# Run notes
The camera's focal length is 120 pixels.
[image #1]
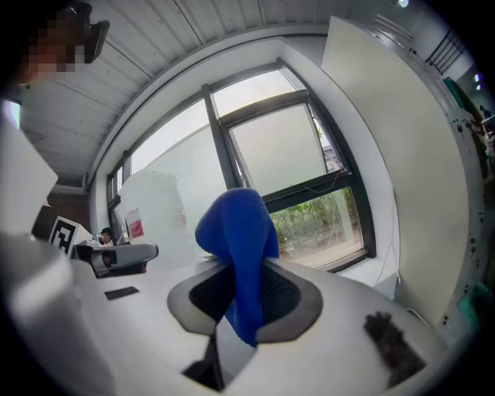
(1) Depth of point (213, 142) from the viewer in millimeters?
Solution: 1026
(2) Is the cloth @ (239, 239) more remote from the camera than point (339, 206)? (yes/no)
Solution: No
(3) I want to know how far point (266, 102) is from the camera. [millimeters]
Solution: 870
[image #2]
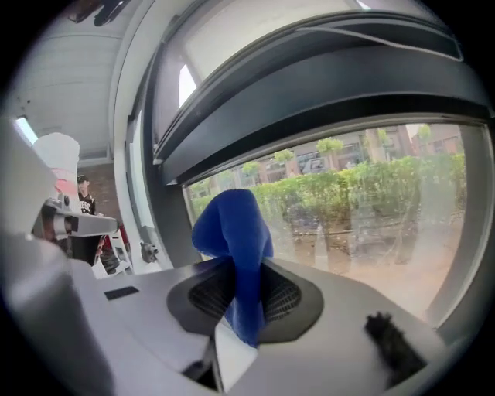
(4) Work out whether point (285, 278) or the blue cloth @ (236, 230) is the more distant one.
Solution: blue cloth @ (236, 230)
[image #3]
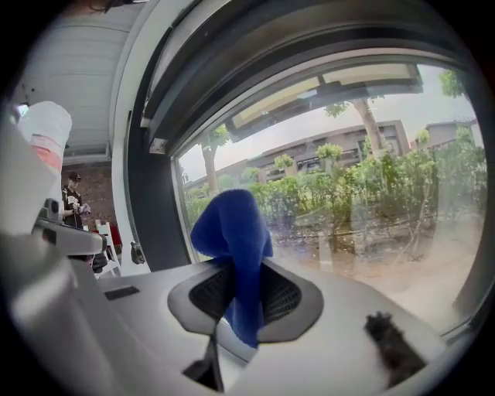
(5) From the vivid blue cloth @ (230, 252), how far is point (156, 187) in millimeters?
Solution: 290
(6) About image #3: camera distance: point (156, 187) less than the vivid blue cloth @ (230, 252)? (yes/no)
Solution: No
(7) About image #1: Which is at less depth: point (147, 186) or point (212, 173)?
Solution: point (147, 186)
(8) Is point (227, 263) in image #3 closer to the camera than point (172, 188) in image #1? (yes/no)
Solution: Yes
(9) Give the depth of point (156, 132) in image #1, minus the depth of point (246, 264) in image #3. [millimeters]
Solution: 1138
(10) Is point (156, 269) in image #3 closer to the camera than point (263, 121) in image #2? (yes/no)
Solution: No
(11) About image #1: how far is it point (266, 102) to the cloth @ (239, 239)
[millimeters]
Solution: 1199
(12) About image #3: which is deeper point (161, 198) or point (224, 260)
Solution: point (161, 198)
